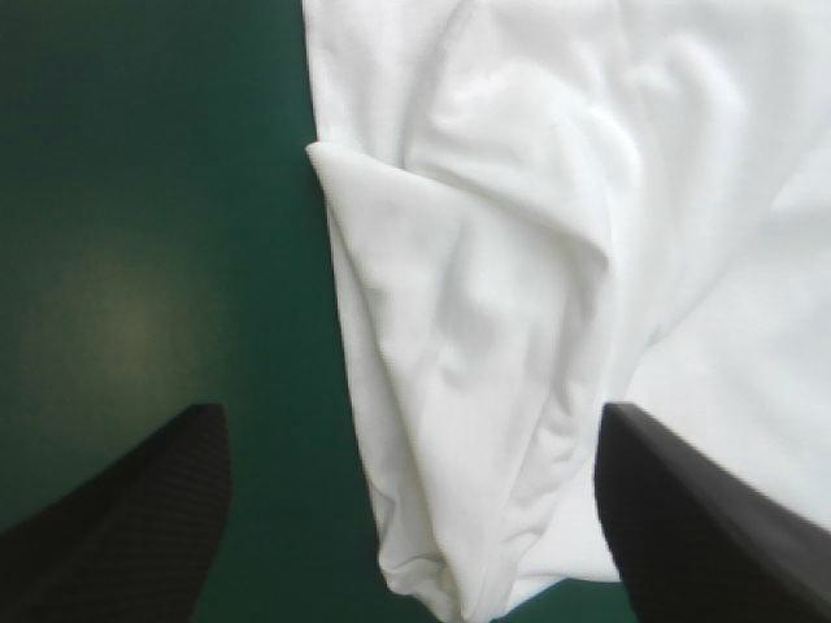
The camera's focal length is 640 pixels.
L/R offset from the fingertips to the T-shirt near (520, 297): 0.042 m to the right
jaw tips to the T-shirt near (520, 297) forward along the tool axis: 0.132 m
